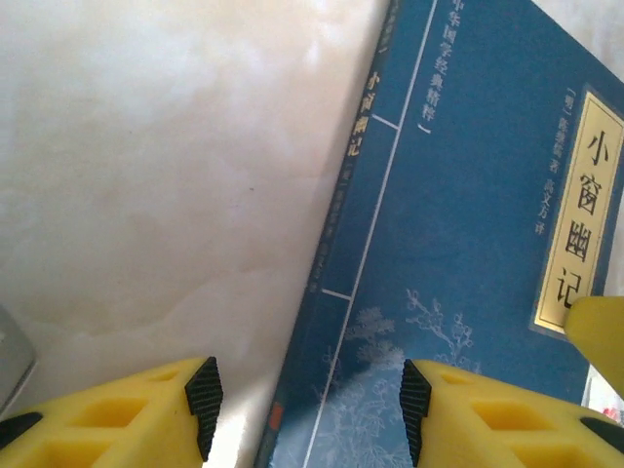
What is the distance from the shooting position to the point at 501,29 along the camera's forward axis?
0.124 metres

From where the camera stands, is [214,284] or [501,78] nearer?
[214,284]

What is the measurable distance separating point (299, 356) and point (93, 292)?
5.0cm

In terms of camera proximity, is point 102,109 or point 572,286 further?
point 572,286

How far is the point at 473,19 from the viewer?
11.9cm

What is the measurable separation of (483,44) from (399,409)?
115 mm

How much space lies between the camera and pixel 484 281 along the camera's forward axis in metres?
0.123

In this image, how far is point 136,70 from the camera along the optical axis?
0.280 ft

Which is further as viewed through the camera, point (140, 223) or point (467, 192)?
point (467, 192)

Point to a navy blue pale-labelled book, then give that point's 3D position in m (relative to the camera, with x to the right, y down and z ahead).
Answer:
(458,224), at (0.047, -0.004, 0.117)

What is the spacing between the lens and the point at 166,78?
88mm

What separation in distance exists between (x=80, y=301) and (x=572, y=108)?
17.1cm

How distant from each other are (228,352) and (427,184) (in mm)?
72

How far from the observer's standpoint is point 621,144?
0.512 feet

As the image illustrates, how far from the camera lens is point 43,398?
7.9cm

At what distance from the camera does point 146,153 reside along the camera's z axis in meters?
0.087

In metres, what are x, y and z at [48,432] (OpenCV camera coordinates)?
(-0.040, 0.031, 0.059)

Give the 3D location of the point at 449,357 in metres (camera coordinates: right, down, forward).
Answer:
(0.044, 0.037, 0.117)
